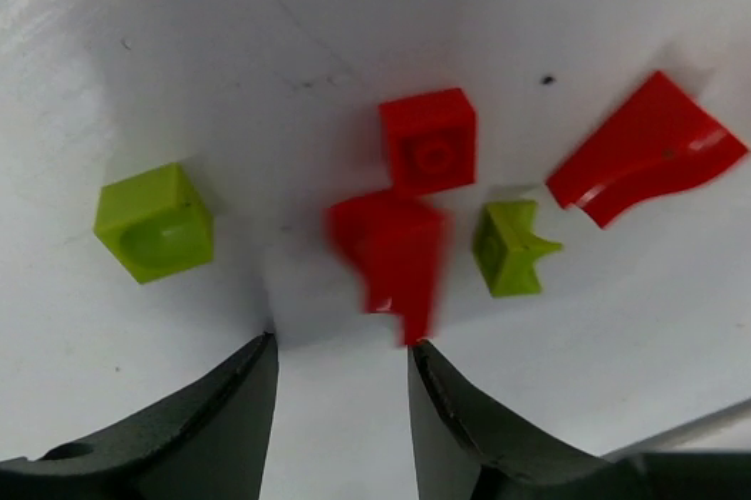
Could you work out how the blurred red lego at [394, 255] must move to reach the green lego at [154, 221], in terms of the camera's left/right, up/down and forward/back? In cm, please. Left 4.5 centimetres / up 0.6 centimetres / back 0.9 centimetres
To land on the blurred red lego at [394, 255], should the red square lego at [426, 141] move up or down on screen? Down
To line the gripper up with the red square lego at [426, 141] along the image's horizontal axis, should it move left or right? Right
